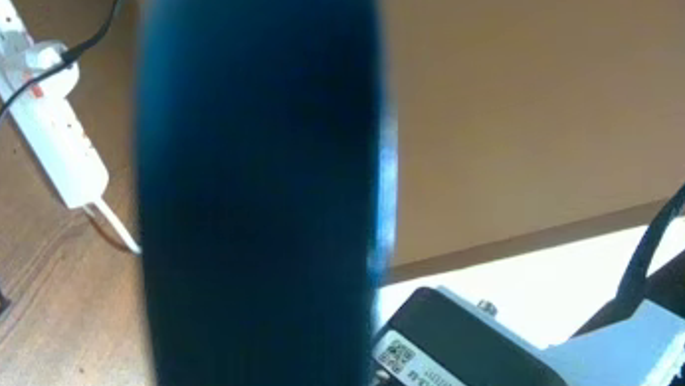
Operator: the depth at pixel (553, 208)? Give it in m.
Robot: The depth is 0.995 metres.
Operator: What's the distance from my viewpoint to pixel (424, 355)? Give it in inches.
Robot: That's 5.8 inches.
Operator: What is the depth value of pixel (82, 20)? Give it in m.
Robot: Pixel (82, 20) sits about 0.740 metres away.
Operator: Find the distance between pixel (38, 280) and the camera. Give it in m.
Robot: It's roughly 0.525 metres from the lens.
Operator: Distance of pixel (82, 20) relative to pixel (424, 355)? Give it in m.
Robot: approx 0.718 metres
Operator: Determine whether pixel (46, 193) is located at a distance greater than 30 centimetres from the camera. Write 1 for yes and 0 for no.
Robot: 1
